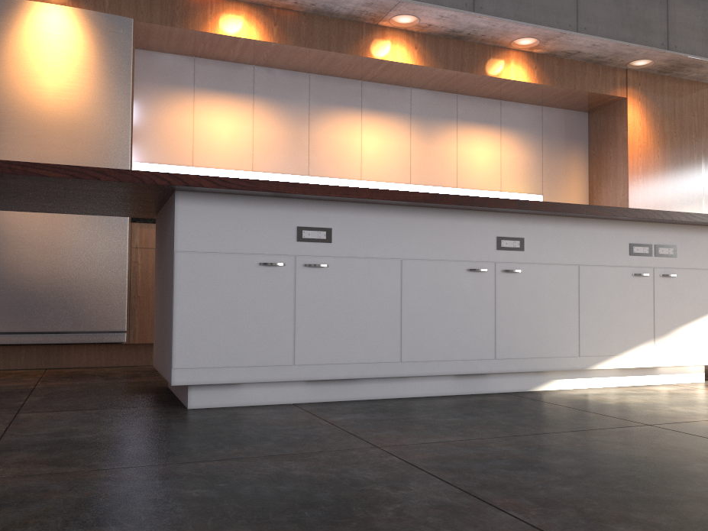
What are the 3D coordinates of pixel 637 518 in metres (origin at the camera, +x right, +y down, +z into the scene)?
(0.60, 0.53, 1.40)

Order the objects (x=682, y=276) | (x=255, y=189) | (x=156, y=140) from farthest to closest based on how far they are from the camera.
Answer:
1. (x=156, y=140)
2. (x=682, y=276)
3. (x=255, y=189)

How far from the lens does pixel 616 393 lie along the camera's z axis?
11.2ft

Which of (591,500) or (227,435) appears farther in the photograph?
(227,435)

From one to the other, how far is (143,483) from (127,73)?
12.4 feet

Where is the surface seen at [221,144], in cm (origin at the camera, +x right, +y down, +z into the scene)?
(-108, -99, 558)

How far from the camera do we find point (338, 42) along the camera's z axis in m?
5.41

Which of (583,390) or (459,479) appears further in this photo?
(583,390)

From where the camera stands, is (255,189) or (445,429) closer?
(445,429)

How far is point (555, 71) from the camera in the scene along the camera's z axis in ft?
20.2

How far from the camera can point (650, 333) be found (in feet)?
12.1

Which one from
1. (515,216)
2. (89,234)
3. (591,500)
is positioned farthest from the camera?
(89,234)

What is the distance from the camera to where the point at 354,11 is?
5277mm

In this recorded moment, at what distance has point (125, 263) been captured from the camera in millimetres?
4708

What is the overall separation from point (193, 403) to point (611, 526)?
76.1 inches

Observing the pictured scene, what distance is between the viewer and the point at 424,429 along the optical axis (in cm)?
241

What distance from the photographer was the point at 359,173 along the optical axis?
6.00m

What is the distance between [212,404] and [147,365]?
2.11 meters

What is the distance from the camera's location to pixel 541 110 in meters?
6.75

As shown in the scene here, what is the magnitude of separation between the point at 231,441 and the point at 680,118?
613 cm

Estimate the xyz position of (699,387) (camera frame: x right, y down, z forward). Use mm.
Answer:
(1885, 667, 3639)

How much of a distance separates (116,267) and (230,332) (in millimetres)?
2136

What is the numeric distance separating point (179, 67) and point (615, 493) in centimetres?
488
